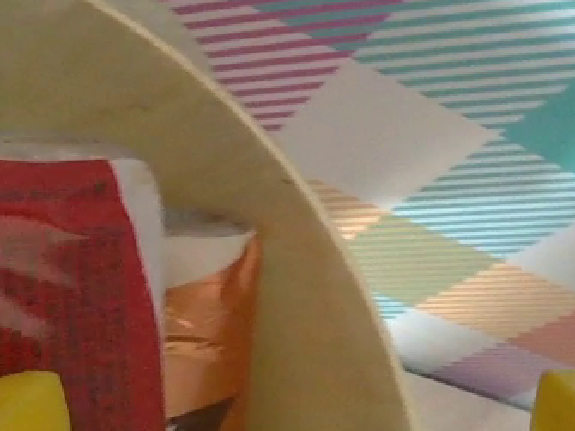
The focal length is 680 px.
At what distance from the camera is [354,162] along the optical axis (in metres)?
0.35

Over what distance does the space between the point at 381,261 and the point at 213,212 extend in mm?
256

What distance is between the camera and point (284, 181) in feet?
0.59

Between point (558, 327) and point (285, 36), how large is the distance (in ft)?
1.07

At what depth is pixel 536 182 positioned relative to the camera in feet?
1.16

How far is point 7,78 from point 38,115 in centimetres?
1.5

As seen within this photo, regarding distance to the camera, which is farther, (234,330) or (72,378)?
(234,330)

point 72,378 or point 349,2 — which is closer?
point 72,378

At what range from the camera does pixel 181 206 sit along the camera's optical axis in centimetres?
20.2

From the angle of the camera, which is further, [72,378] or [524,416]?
[524,416]

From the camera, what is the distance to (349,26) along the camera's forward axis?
27.6 centimetres

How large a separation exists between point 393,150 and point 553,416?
26.0 centimetres

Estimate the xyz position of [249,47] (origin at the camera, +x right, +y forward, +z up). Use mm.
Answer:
(-17, 291, 74)

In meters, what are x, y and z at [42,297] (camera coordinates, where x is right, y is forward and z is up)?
(-0.047, 0.130, -0.015)

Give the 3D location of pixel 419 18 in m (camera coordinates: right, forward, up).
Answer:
(0.054, 0.267, 0.080)

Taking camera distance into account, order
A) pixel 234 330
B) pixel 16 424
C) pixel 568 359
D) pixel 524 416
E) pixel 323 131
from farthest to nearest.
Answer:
pixel 524 416 → pixel 568 359 → pixel 323 131 → pixel 234 330 → pixel 16 424

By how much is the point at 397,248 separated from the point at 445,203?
0.183 feet

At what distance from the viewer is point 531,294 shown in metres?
0.46

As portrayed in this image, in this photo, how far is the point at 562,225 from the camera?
383mm

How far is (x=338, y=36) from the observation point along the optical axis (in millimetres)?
281

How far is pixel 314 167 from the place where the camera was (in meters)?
0.36

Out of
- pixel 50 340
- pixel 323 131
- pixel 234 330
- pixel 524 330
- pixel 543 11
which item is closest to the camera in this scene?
pixel 50 340

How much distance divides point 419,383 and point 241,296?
1.363ft
